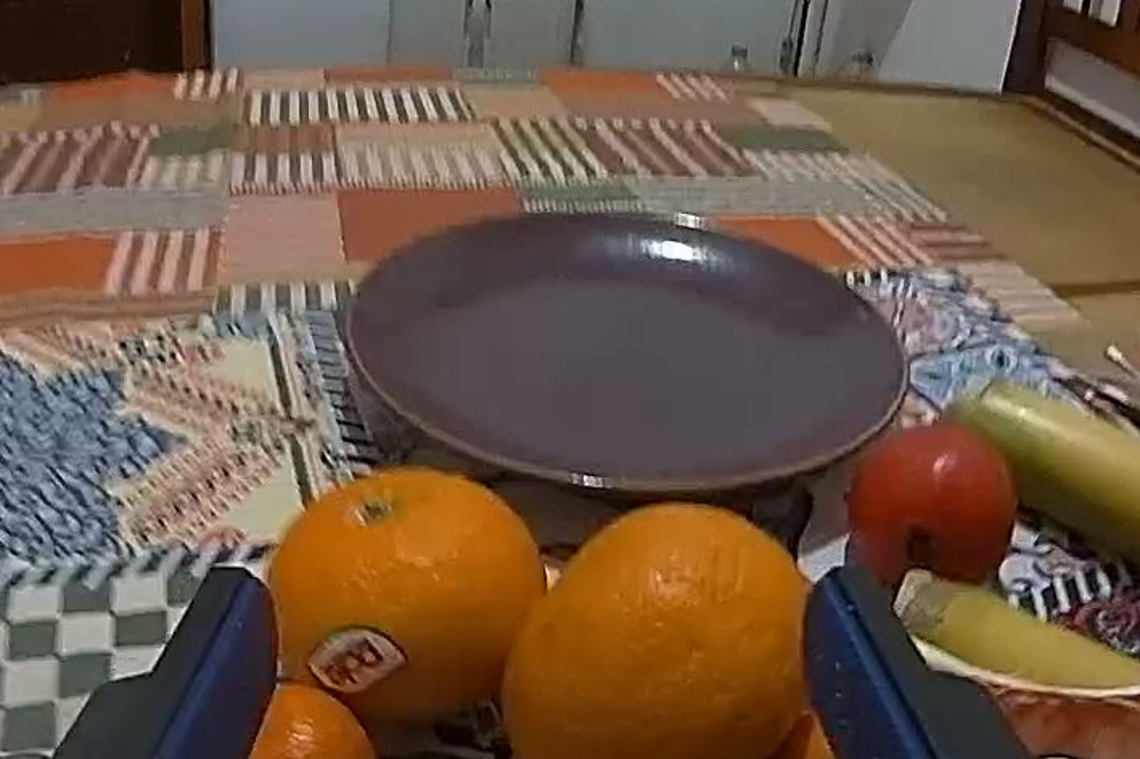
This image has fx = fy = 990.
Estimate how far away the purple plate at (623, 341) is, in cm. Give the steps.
Actual size ~ 19.1 cm
Edges: (342, 306), (898, 404)
Size in the image = sqrt((898 - 342)**2 + (404 - 306)**2) = 565 px
Distance from the camera = focal length * actual size / size in the image = 990 * 19.1 / 565 = 33.5 cm
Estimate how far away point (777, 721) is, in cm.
16.7
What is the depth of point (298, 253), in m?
0.84
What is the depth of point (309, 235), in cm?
88.2
